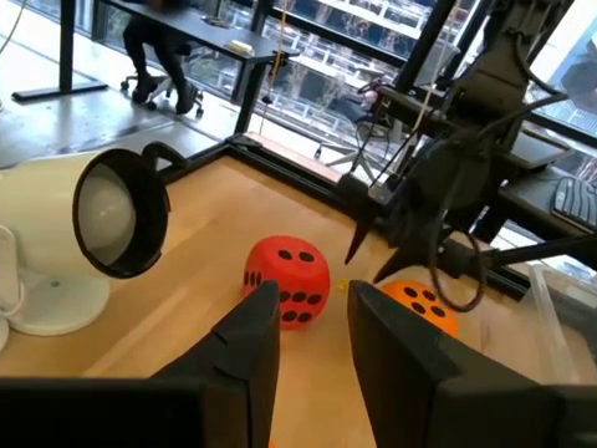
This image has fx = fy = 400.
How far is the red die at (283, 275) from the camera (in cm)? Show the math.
Real size ≈ 11.3 cm
Endpoints: (252, 249), (322, 308)
Size in the image = √((322 − 252)² + (308 − 249)²) = 92 px
Distance from the camera = focal length × real size ÷ size in the image = 400 × 11.3 ÷ 92 = 49.1 cm
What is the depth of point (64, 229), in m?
0.31
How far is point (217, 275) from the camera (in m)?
0.56
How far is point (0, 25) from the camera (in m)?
3.83
